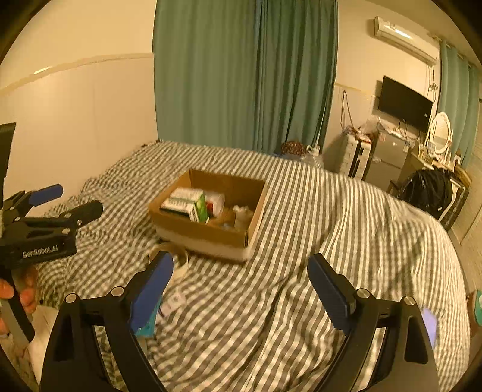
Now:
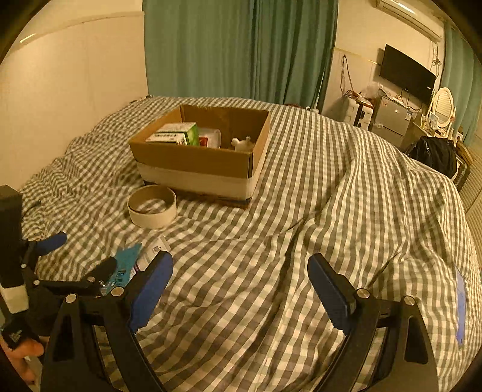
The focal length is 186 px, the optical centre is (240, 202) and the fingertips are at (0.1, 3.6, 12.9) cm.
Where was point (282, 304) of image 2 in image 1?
[263, 341]
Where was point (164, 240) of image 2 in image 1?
[180, 291]
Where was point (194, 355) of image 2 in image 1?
[202, 371]
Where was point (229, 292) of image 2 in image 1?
[227, 331]
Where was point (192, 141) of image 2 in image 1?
[200, 208]
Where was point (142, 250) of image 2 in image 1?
[163, 298]
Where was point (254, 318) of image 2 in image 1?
[244, 349]
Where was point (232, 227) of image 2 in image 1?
[231, 282]
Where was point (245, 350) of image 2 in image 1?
[237, 369]
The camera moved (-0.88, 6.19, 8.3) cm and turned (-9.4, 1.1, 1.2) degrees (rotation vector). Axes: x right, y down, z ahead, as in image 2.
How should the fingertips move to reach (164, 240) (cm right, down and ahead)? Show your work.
Same point in image 1: (180, 291)
Lens distortion: too large to triangulate
Estimated depth ≈ 22.4 cm
Right of the camera ≈ -9.9 cm
Down from the camera ≈ 4.9 cm
Offset = (right, down, depth) − fingertips = (-9.9, 4.9, 22.4) − (0.1, 3.6, 12.9) = (-10.0, 1.3, 9.5) cm
Between the fingers? no
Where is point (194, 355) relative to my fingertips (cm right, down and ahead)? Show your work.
Same point in image 1: (202, 371)
Lens distortion: too large to triangulate
Estimated depth ≈ 12.4 cm
Right of the camera ≈ -4.3 cm
Down from the camera ≈ 14.1 cm
Offset = (right, down, depth) − fingertips = (-4.3, 14.1, 12.4) − (0.1, 3.6, 12.9) = (-4.4, 10.5, -0.5) cm
Between the fingers? no
